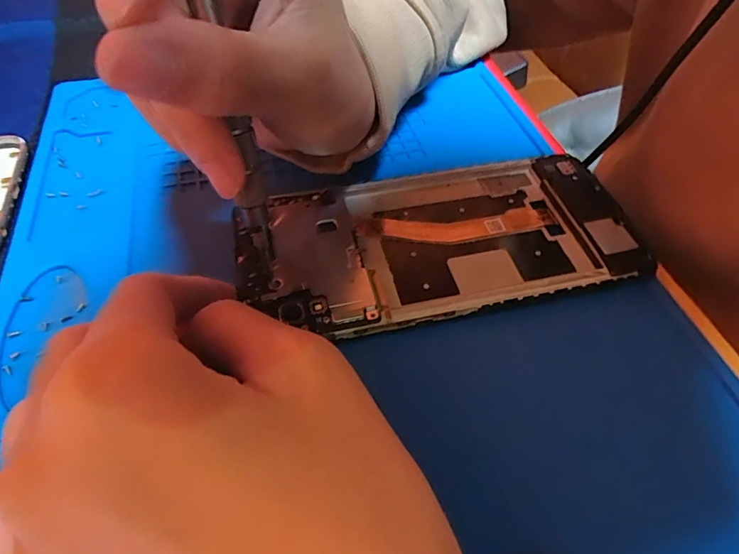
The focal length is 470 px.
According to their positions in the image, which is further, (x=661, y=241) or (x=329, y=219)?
(x=661, y=241)

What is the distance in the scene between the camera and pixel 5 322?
0.154 metres

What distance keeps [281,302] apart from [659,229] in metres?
0.235

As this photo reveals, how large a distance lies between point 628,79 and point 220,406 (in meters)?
0.367

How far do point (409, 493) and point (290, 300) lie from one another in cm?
8.3

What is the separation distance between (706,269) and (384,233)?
0.597ft

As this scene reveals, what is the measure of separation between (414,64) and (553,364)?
0.454 ft

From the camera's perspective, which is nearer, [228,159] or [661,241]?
[228,159]

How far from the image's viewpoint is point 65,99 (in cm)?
23.3

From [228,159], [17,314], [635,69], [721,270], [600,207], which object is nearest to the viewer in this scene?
[228,159]

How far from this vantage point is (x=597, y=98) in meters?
0.564

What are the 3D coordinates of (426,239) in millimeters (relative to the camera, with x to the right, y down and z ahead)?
(22, -15, 180)

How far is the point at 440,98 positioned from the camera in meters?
0.249

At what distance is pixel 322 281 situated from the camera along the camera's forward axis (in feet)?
0.525

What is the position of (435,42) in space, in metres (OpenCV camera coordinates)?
(0.030, -0.106, 0.211)

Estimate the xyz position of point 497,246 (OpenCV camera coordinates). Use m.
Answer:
(0.049, -0.012, 0.178)

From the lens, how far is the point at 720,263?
0.235 meters

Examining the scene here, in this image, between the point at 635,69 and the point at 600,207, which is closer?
the point at 600,207

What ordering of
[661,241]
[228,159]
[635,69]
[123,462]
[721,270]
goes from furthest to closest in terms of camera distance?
[635,69]
[661,241]
[721,270]
[228,159]
[123,462]

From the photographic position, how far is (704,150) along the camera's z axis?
9.53 inches

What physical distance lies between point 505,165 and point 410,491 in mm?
155

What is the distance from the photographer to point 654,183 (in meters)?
0.277

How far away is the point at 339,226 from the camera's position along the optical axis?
6.93 inches
